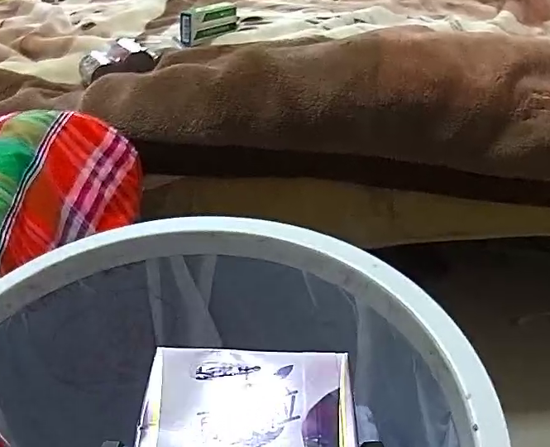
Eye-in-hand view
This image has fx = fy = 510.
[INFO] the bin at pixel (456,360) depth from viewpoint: 15.8 cm
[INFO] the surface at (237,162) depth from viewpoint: 57.6 cm
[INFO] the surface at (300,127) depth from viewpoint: 55.8 cm
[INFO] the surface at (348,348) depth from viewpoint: 21.4 cm
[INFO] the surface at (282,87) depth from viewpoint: 55.8 cm
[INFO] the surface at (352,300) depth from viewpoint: 20.5 cm
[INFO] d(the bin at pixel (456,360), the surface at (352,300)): 5.7 cm
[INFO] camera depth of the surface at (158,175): 57.8 cm
